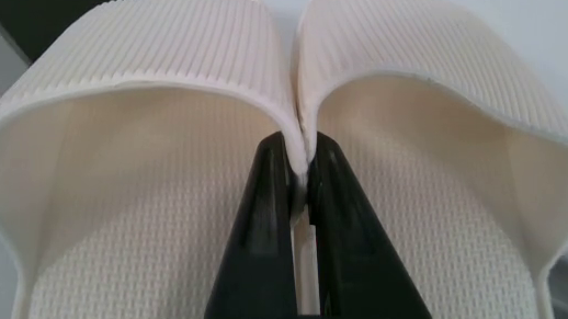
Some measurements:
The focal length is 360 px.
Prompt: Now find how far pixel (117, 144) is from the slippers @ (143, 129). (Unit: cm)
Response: About 1.6 centimeters.

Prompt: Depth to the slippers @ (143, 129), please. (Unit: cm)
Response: About 19.9 centimeters.

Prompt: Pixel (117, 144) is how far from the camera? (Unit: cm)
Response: About 19.6 centimeters.

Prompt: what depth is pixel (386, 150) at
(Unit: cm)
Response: About 18.8 centimeters.

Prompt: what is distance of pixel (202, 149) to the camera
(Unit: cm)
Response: About 19.5 centimeters.

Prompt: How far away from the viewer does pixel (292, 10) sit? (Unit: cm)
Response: About 33.1 centimeters.

